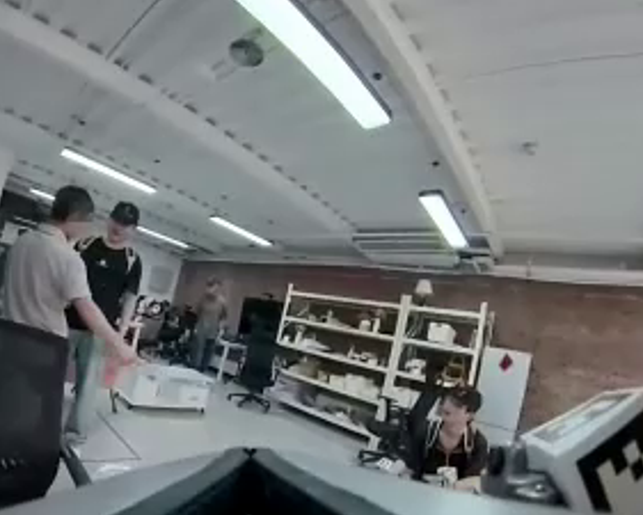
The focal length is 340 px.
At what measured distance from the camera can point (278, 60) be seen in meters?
2.214

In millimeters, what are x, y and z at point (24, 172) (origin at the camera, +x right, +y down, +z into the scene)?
(-4278, -1361, 3845)

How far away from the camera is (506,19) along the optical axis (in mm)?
1614

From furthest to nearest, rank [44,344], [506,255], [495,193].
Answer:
[506,255] → [495,193] → [44,344]

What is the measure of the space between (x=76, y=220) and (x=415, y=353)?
4.064 meters

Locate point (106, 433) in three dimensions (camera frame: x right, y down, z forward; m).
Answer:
(-1.642, 1.406, 2.162)

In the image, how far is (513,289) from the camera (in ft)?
14.231

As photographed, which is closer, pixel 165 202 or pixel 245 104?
pixel 245 104

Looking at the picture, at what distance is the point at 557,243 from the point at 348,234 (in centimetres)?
261.5

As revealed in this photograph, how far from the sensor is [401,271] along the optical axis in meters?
4.982

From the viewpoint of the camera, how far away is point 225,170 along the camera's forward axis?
3921 millimetres

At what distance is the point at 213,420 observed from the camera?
3491 mm

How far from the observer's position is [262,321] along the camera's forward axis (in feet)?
16.746

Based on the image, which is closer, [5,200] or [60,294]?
[60,294]

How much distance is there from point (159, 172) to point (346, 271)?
120.58 inches

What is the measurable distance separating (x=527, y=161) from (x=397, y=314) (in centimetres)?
255.3

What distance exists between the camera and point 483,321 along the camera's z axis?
3930 mm

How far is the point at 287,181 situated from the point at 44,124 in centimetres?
310.6

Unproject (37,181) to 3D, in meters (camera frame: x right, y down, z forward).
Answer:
(-4.138, -1.228, 4.006)

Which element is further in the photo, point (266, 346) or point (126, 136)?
point (266, 346)

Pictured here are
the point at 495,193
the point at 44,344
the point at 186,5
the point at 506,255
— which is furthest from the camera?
the point at 506,255

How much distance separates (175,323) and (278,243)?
2.015 m

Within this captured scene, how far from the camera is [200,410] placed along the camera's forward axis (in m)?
3.646
